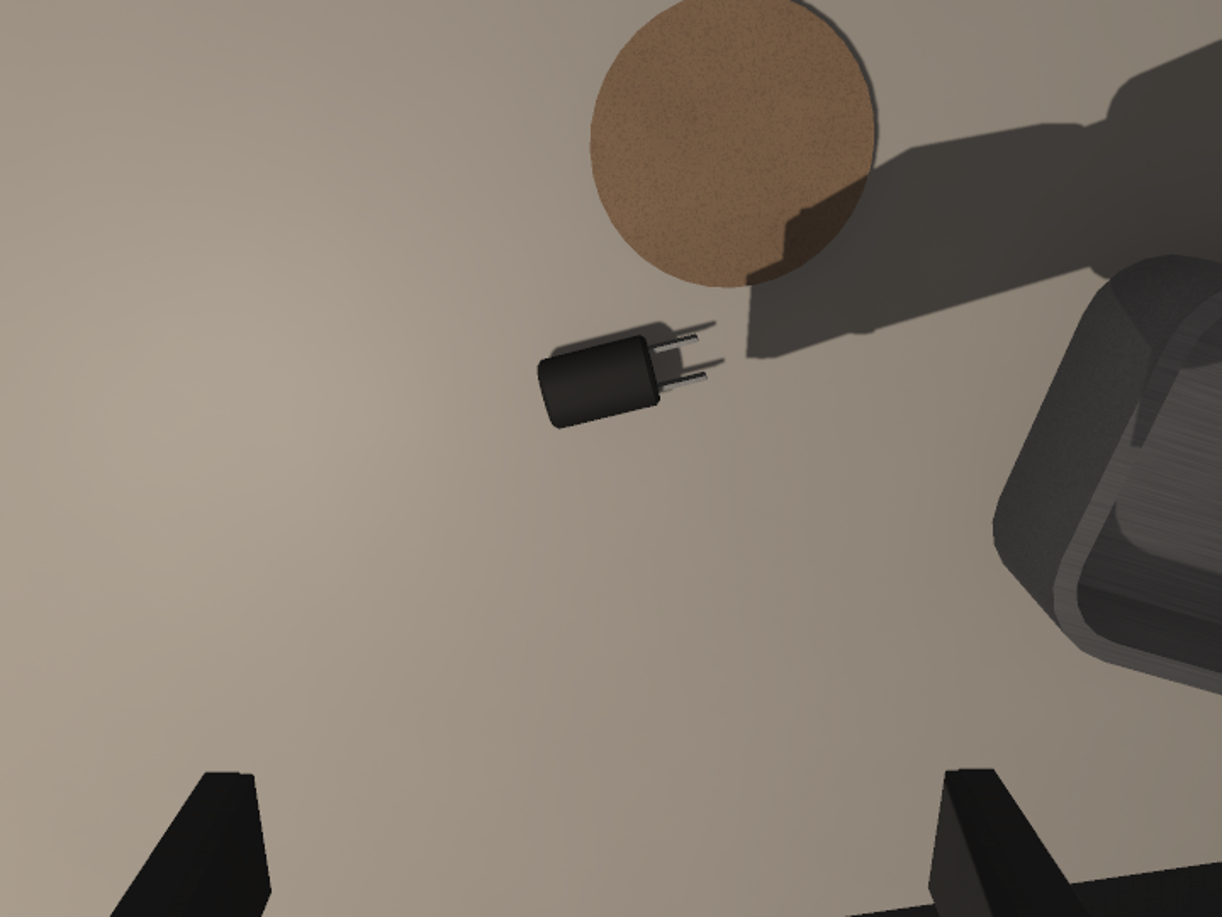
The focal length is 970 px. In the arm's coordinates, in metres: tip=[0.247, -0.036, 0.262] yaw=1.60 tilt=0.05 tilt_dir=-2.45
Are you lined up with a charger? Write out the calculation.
Charger: pixel (606, 381)
Going straight down, the gripper lands at: (616, 457)
Gap right in the image ≈ -0.003 m
Gap up in the image ≈ 0.031 m
Image right, in the arm's axes = (cos(yaw), sin(yaw)) = (cos(1.60), sin(1.60)) = (-0.029, 1.000)
Image up, in the arm's axes = (-sin(yaw), cos(yaw)) = (-1.000, -0.029)
Move = gap right · image right + gap up · image up = -0.003 · (-0.029, 1.000) + 0.031 · (-1.000, -0.029) = (-0.031, -0.004) m
Target = tip + move = (0.247, -0.036) + (-0.031, -0.004) = (0.216, -0.040) m
Distance to move = √((-0.031)² + (-0.004)²) = 0.031 m
Lined up (within 0.02 m)? 0.031 ≥ 0.02, so no
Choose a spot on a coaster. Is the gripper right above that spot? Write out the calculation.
Coaster: pixel (732, 140)
Going straight down, the gripper lands at: (616, 457)
Gap right in the image ≈ 0.035 m
Gap up in the image ≈ 0.103 m
Image right, in the arm's axes = (cos(yaw), sin(yaw)) = (cos(1.60), sin(1.60)) = (-0.029, 1.000)
Image up, in the arm's axes = (-sin(yaw), cos(yaw)) = (-1.000, -0.029)
Move = gap right · image right + gap up · image up = 0.035 · (-0.029, 1.000) + 0.103 · (-1.000, -0.029) = (-0.104, 0.032) m
Target = tip + move = (0.247, -0.036) + (-0.104, 0.032) = (0.143, -0.004) m
Distance to move = √((-0.104)² + 0.032²) = 0.109 m
Lined up (within 0.02 m)? 0.109 ≥ 0.02, so no
